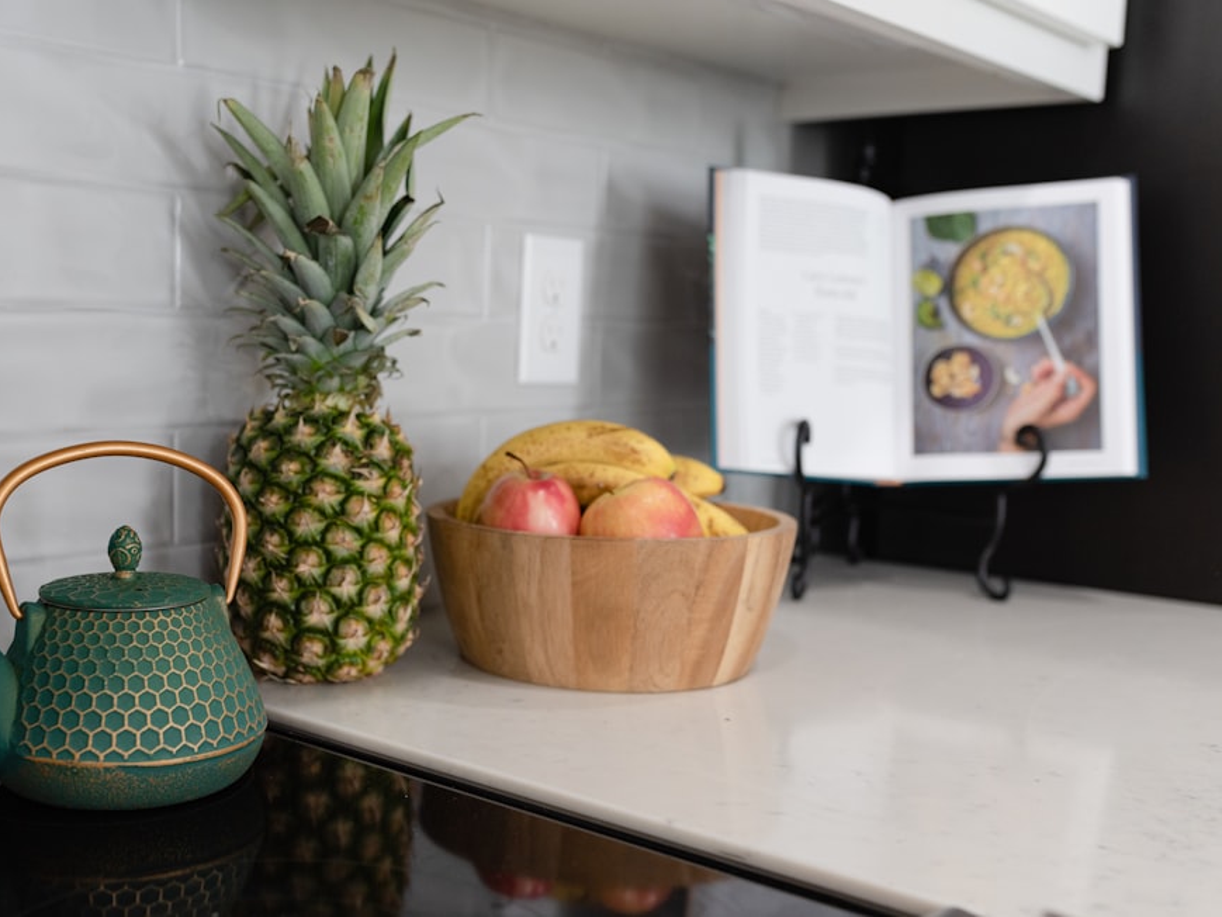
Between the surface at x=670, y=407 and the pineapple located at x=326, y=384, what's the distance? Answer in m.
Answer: Approx. 0.499m
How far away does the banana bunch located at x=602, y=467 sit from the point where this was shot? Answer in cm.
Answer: Approx. 132.1cm
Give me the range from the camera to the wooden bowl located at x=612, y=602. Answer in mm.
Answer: Approx. 1242mm
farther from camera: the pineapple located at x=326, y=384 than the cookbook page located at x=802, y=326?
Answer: Nope
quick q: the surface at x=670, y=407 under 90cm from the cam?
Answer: Nope
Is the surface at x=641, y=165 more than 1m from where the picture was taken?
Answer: Yep
